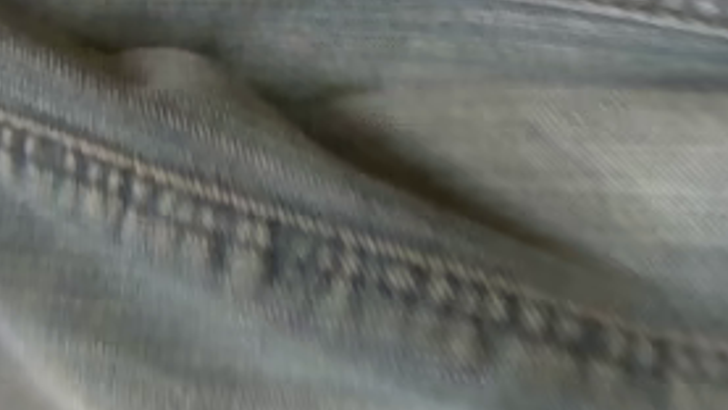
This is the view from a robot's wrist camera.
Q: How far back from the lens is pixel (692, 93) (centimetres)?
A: ~11.5 centimetres.
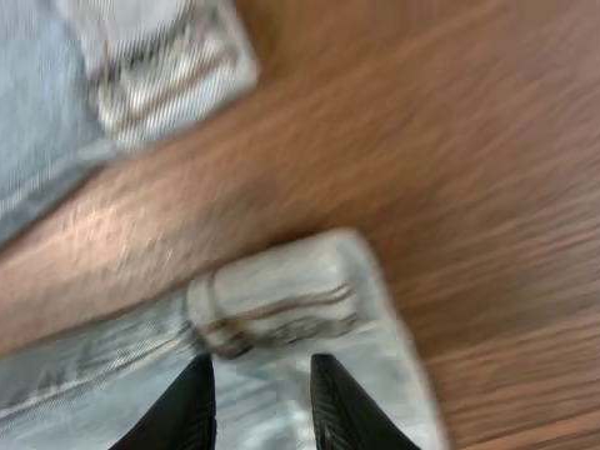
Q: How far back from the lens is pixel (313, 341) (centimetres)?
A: ~10.4 centimetres.
